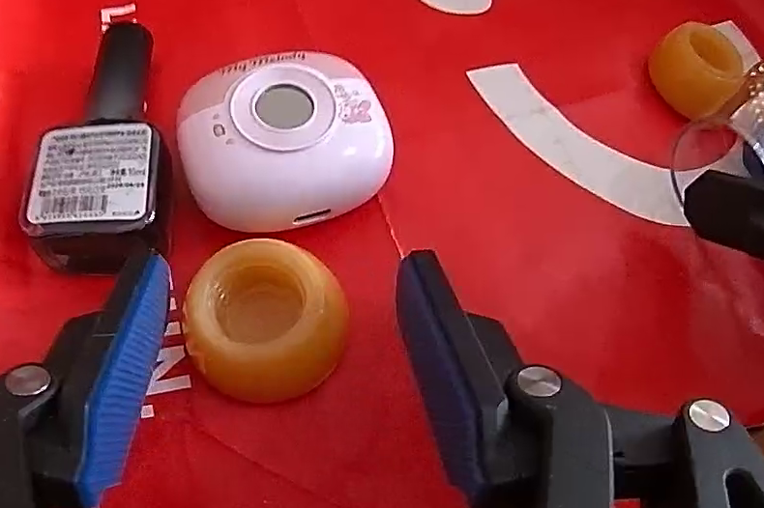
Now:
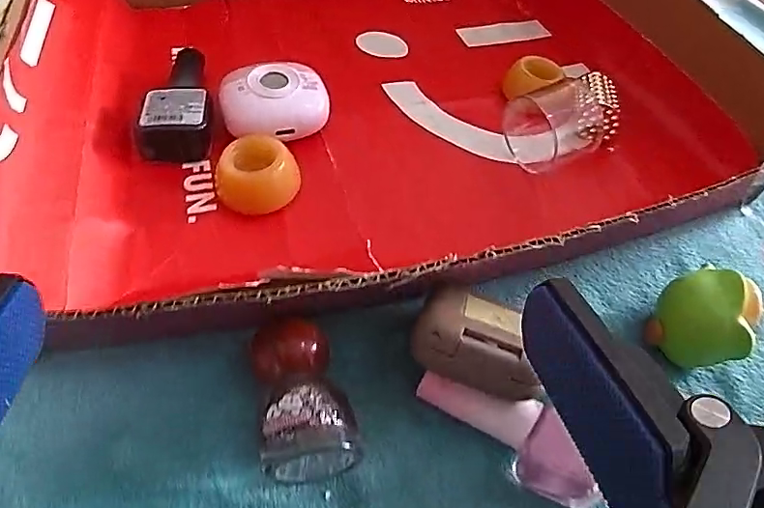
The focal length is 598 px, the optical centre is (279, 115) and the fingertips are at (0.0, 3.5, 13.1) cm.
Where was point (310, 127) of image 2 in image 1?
[359, 195]
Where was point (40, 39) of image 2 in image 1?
out of view
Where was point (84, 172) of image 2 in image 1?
out of view
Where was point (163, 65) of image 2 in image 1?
[87, 51]
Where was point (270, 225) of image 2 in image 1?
[297, 417]
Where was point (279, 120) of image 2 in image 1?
[300, 195]
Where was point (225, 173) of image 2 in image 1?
[204, 338]
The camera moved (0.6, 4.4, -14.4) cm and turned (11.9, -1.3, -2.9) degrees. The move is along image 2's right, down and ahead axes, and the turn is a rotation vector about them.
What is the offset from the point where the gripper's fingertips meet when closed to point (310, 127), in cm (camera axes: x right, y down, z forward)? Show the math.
Same point in image 1: (359, 195)
Lens distortion: small
Corrected for the turn = (359, 195) rotated by (-11.9, 1.3, 2.9) degrees = (370, 332)
Shift in y = 332 - 127 = 205 px
Pixels from centre = 332 - 115 = 217 px
Depth = (focal length * move down - pixels from centre * move ahead) / shift = (598 * 4.4 - 217 * (-14.4)) / 205 = (2631.2 - (-3124.8)) / 205 = 5756 / 205 = 28.1 cm
Right of the camera = (x - centre x) * depth / focal length = (310 - 279) * 28.1 / 598 = 1.5 cm
Down from the camera = (y - centre y) * depth / focal length = (127 - 115) * 28.1 / 598 = 0.6 cm
Offset = (right, down, depth) - fingertips = (1.5, 0.6, 28.1) - (0.0, 3.5, 13.1) = (1.5, -2.9, 15.0) cm
Is that point where the fingertips would close? no
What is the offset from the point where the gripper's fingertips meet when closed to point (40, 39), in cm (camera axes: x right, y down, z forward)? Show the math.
Same point in image 1: out of view, so can't triangulate
Estimated depth ≈ 29.6 cm
Right of the camera ≈ -12.6 cm
Down from the camera ≈ -4.0 cm
Offset = (right, down, depth) - fingertips = (-12.6, -4.0, 29.6) - (0.0, 3.5, 13.1) = (-12.6, -7.5, 16.5) cm
Is that point where the fingertips would close? no
